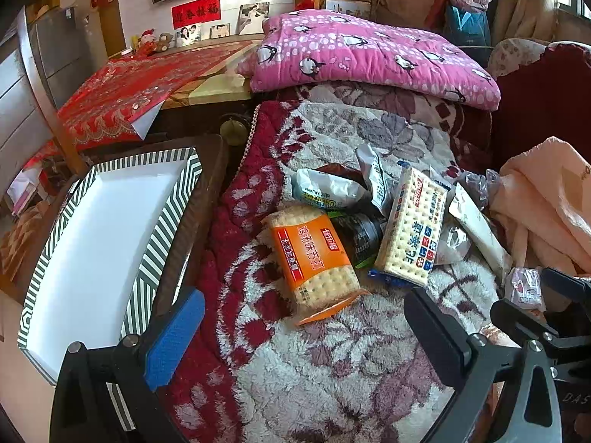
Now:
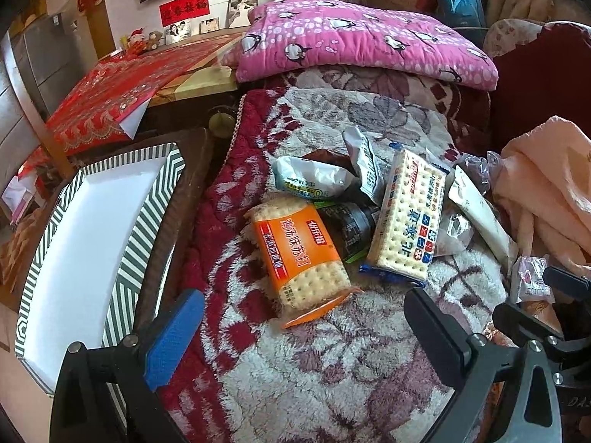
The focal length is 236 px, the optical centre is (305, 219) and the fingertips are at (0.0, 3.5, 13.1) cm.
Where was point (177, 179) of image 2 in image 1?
[195, 182]
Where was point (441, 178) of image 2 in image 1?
[442, 194]
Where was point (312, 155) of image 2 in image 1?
[326, 168]
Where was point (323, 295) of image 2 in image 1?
[335, 295]
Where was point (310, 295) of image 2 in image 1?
[323, 296]
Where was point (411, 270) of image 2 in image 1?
[413, 276]
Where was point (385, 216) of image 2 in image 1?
[392, 227]
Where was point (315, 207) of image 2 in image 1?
[328, 216]
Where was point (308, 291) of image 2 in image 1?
[321, 292]
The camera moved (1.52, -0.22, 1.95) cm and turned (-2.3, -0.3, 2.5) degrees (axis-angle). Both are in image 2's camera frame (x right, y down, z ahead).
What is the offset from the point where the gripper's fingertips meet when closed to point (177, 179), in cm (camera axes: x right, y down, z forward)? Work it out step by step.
Match in image 1: (195, 182)
Lens distortion: too large to triangulate
Estimated depth ≈ 26.0 cm
Right of the camera ≈ -15.8 cm
Down from the camera ≈ -5.1 cm
From the fingertips = (right, down, depth) − fingertips = (-15.8, -5.1, 26.0) − (0.0, 3.5, 13.1) = (-15.8, -8.6, 12.9) cm
Is that point where the fingertips would close? no
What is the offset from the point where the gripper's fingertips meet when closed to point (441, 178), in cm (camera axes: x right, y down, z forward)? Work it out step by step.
Match in image 1: (442, 194)
Lens distortion: too large to triangulate
Estimated depth ≈ 19.5 cm
Right of the camera ≈ 12.9 cm
Down from the camera ≈ -3.9 cm
From the fingertips = (right, down, depth) − fingertips = (12.9, -3.9, 19.5) − (0.0, 3.5, 13.1) = (12.9, -7.4, 6.4) cm
Is that point where the fingertips would close? no
